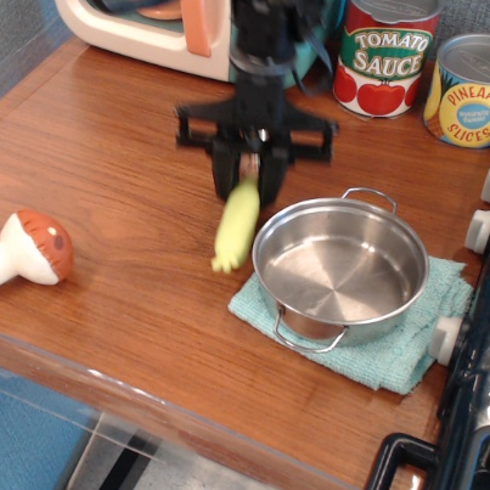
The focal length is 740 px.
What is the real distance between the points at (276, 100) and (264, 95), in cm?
0.8
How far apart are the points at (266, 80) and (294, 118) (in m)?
0.040
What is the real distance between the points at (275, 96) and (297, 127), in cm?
2.8
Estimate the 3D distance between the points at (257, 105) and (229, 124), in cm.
2.3
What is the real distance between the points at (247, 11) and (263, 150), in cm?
9.7
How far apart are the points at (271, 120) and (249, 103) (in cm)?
1.8
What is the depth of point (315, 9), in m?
0.407
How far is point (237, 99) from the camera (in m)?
0.437
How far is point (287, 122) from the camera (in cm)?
45.4
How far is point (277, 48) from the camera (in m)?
0.406
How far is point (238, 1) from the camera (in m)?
0.400
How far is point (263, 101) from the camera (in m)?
0.436
